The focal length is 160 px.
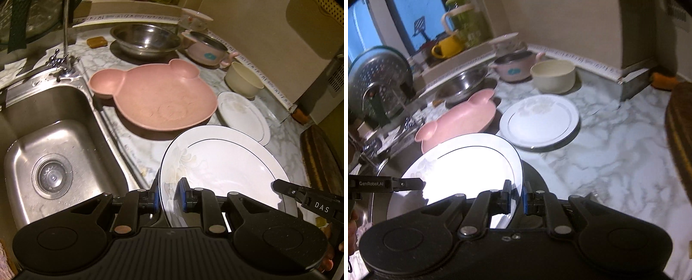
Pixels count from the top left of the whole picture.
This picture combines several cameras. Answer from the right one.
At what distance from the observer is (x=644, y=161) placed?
19.8cm

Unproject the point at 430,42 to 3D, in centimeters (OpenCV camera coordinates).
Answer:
(-32.6, -38.9, 45.6)

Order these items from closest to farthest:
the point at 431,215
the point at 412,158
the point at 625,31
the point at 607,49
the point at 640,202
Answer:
the point at 431,215
the point at 640,202
the point at 625,31
the point at 607,49
the point at 412,158

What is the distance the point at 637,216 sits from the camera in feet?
0.497

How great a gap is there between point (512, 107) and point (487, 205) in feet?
0.975

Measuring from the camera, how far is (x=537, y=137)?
11.42 inches

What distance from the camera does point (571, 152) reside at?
25.0 centimetres

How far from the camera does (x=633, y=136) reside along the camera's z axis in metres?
0.234

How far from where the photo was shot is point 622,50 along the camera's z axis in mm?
224

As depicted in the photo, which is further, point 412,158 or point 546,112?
point 412,158

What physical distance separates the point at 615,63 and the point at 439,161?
372 millimetres

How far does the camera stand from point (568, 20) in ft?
0.943

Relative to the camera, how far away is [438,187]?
0.197m

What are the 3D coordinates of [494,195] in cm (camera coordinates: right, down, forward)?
(-1.4, 3.2, 9.8)

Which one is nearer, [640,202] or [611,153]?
[640,202]

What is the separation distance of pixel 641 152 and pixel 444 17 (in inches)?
26.26

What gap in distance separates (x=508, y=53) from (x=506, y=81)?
5.06 inches
